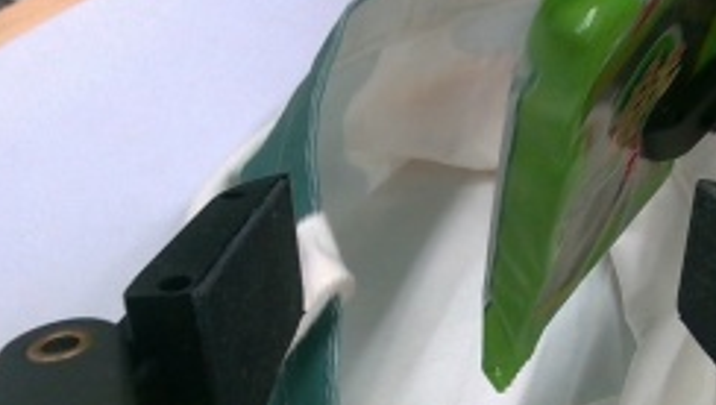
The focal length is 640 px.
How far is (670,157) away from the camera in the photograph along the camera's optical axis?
20.5 centimetres

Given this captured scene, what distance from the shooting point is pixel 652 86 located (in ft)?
0.566

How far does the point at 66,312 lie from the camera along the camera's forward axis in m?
0.305

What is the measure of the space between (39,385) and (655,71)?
159mm

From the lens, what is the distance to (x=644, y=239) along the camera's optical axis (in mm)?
299

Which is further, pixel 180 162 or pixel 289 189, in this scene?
pixel 180 162

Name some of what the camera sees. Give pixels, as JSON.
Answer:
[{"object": "packet", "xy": [591, 118]}]

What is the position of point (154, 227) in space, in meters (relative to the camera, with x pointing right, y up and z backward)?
(-0.101, -0.013, -0.340)

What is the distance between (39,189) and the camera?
0.357 meters

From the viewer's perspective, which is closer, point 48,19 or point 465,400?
point 465,400

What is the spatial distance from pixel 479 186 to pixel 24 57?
295 mm

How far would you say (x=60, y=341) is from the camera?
0.078m

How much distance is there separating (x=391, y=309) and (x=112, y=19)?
0.298 meters

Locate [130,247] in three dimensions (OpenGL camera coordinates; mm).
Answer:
(-110, -23, -331)

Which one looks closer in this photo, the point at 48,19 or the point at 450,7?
the point at 450,7

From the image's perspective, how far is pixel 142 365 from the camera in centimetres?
7.6

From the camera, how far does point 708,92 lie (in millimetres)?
191

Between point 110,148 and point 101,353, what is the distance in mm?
328
